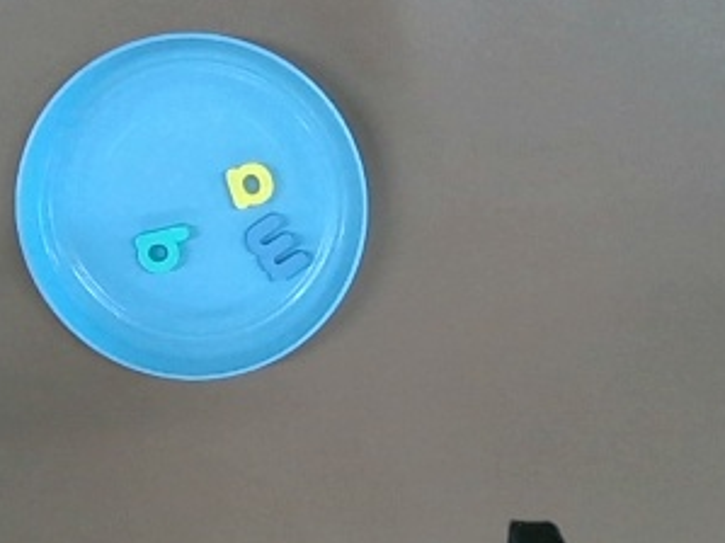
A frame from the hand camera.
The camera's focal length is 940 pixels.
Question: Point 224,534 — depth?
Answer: about 0.596 metres

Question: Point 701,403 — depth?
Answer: about 0.596 metres

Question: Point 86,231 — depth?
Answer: about 0.538 metres

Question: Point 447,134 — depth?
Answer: about 0.546 metres

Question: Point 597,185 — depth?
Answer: about 0.559 metres

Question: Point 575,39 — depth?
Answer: about 0.537 metres

